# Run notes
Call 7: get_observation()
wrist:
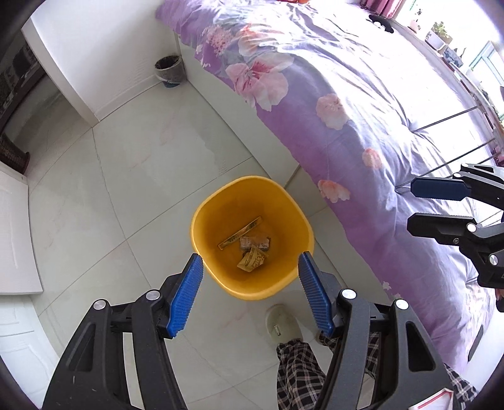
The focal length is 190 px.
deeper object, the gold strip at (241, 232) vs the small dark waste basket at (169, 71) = The small dark waste basket
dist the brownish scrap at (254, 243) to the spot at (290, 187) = 26 cm
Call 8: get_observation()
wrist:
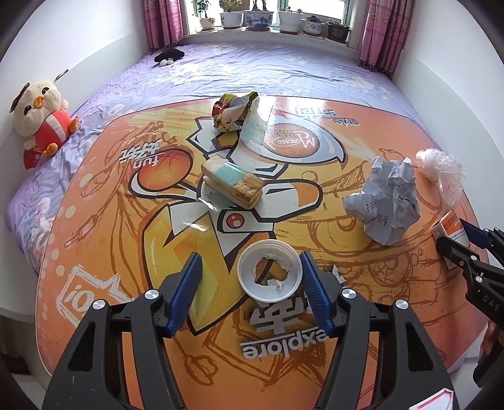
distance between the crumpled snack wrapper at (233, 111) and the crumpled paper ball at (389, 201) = 17 cm
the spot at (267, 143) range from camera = 19 cm
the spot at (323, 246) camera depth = 13 cm
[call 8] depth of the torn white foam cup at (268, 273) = 12 cm
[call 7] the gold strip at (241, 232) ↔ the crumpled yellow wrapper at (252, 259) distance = 9 cm
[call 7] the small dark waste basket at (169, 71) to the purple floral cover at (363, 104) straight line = 94 cm
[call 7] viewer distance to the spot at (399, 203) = 30 cm
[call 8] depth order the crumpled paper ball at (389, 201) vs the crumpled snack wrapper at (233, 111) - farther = The crumpled snack wrapper
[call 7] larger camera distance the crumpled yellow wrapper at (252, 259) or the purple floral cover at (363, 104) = The crumpled yellow wrapper
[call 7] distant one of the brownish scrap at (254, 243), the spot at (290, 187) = The spot at (290, 187)
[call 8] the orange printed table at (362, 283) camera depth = 11 cm
